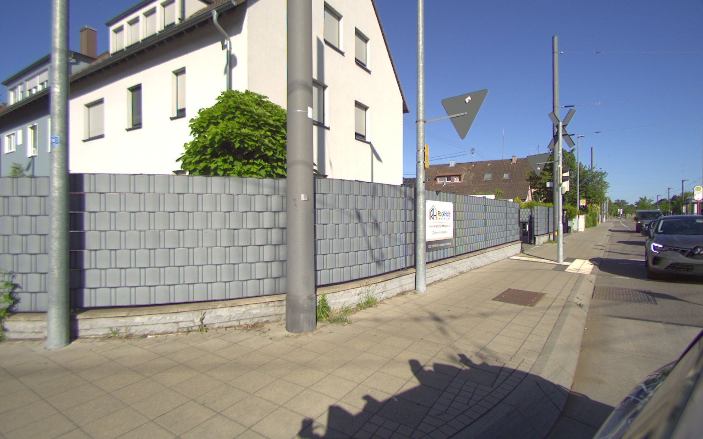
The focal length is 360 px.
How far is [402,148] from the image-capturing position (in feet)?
57.0

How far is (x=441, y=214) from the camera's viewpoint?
770cm

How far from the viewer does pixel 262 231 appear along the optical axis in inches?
176

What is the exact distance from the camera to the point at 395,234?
20.2 feet

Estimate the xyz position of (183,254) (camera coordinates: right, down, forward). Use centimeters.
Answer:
(-187, 43, 415)

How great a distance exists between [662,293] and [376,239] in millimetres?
6140

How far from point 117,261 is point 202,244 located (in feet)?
2.92

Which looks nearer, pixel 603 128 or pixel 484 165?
pixel 603 128

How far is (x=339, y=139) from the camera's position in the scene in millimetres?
12826

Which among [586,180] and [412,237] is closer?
[412,237]

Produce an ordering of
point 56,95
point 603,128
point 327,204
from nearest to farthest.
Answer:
point 56,95
point 327,204
point 603,128

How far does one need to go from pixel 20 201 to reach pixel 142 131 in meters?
9.11

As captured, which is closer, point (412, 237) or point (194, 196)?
point (194, 196)

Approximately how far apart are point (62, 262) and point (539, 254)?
13800 millimetres

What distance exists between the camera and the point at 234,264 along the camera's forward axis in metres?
4.33

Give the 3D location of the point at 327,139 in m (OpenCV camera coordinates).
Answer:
(-0.65, -2.44, 12.19)

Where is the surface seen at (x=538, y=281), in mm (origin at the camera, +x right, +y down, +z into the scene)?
(3994, 1330, 7571)

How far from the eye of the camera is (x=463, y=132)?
6114 mm

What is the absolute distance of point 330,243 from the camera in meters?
5.00

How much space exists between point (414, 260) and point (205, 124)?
14.1 ft

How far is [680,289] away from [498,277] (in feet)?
11.8

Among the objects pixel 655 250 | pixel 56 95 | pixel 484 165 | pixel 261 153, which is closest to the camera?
pixel 56 95

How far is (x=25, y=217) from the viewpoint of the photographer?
391 centimetres
